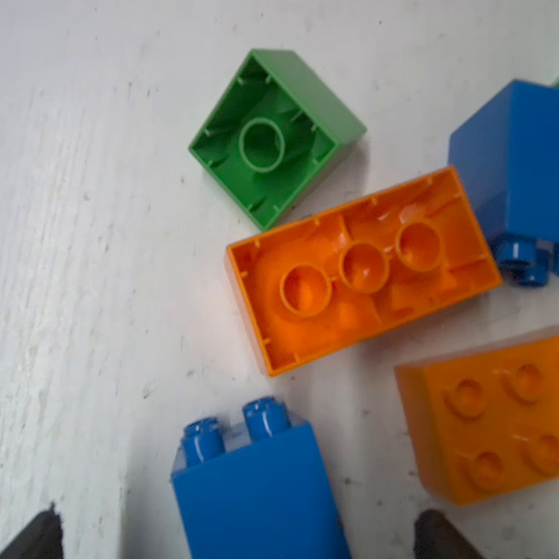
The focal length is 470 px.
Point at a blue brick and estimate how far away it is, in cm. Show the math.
Pixel: (263, 543)
Opposite edges: (190, 555), (338, 510)
Apparent size = √((338 − 190)² + (555 − 510)²) = 155 px
Real size ≈ 3.2 cm
Distance from the camera = focal length × real size ÷ apparent size = 470 × 3.2 ÷ 155 = 9.7 cm
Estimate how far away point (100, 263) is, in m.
0.134
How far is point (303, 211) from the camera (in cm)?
14.1
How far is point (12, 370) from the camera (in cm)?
12.8
